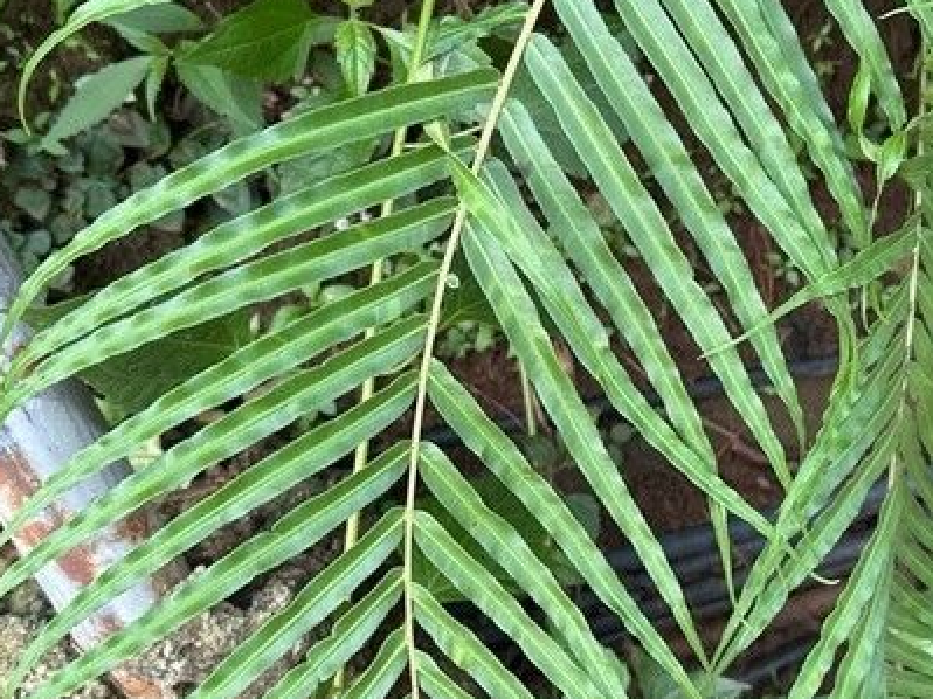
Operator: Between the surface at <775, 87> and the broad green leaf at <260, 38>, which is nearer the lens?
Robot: The surface at <775, 87>.
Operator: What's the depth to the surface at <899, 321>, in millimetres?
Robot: 707 millimetres.
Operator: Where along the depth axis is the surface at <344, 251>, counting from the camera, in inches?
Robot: 24.7 inches.
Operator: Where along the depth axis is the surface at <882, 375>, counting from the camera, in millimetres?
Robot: 704 millimetres.
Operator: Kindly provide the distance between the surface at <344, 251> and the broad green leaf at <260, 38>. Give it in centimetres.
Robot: 14.5 centimetres.
